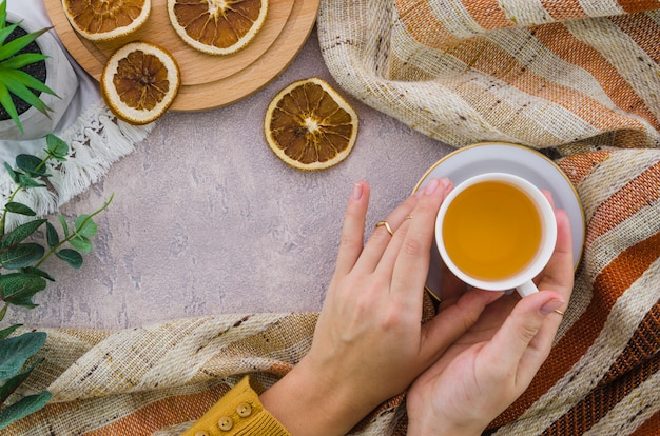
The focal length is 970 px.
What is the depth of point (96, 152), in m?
0.826
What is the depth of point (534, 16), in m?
0.761
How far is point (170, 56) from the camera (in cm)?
79.7
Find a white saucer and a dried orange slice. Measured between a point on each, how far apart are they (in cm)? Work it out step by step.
White saucer: pixel (517, 167), depth: about 77.9 cm
Dried orange slice: pixel (310, 125), depth: about 81.3 cm
Offset in the image plane: about 17.0 cm
Depth offset = 81.3 - 77.9 = 3.4 cm
Straight-line distance = sqrt(offset in the image plane^2 + depth offset^2) = sqrt(17.0^2 + 3.4^2) = 17.3 cm
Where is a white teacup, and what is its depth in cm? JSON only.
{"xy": [497, 232], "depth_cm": 74.7}
